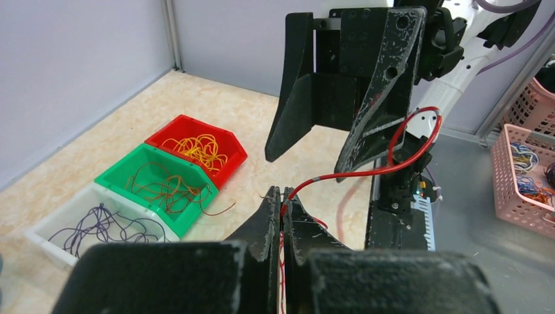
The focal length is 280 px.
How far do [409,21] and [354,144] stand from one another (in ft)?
0.28

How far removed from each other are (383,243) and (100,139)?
2.255ft

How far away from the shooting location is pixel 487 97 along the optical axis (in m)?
0.78

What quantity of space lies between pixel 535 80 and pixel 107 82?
3.774 ft

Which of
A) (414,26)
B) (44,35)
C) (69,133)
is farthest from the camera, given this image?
(69,133)

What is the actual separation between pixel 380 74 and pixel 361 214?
45.5 cm

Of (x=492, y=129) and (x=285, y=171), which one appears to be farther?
(x=492, y=129)

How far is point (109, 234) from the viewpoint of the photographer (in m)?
0.50

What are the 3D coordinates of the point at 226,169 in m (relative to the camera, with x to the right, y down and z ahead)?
(-0.118, 0.027, 0.595)

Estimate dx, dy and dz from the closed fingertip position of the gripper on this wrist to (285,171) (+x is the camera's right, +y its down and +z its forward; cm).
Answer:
(0.8, 1.5, 51.6)

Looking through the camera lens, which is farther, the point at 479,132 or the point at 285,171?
the point at 479,132

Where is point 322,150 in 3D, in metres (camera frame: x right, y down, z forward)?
(0.104, -0.018, 0.732)

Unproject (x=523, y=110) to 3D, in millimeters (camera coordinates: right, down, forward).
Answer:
(676, -129, 781)

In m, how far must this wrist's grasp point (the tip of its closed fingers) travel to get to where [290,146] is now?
0.09

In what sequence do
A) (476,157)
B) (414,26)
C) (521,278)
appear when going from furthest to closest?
1. (476,157)
2. (521,278)
3. (414,26)

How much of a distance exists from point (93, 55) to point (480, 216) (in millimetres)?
987

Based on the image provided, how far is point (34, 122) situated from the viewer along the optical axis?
60.2cm

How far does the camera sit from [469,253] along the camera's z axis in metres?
0.55

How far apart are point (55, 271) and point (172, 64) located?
2.452ft

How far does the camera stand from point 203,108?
816 mm

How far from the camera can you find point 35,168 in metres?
0.60

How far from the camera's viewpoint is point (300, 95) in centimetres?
23.4

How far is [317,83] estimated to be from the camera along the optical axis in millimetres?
250

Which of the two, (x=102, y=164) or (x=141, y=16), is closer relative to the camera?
(x=102, y=164)

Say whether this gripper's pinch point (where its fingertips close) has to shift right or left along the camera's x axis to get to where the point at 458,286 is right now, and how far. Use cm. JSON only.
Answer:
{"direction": "right", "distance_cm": 1.9}

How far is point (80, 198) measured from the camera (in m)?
0.47

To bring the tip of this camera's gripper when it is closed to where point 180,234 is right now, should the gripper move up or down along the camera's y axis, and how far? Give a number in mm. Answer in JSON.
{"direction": "down", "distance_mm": 116}
